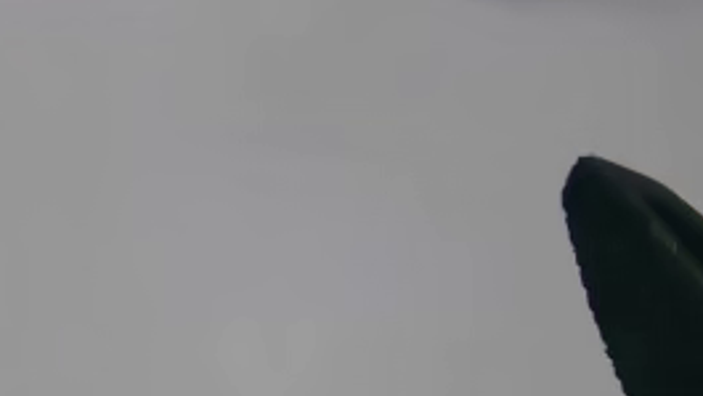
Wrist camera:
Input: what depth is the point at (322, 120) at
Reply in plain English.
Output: Measured from the camera, the point at (322, 120) is 379 mm away.
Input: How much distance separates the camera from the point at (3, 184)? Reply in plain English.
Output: Seen from the camera, the point at (3, 184) lies at a depth of 306 mm.
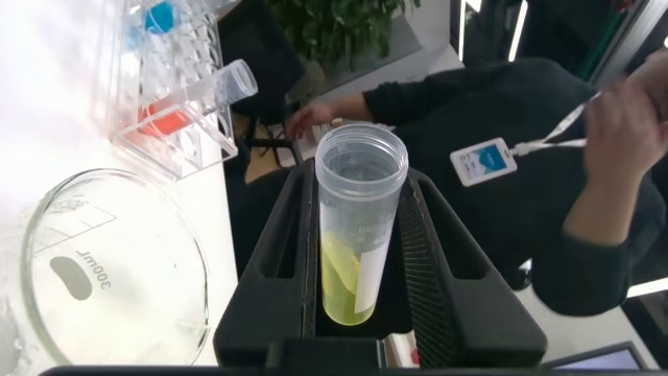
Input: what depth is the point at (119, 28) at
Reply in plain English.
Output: Measured from the camera, the point at (119, 28) is 357 mm away.
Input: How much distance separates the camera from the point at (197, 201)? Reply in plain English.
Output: Seen from the camera, the point at (197, 201) lies at a depth of 375 mm.
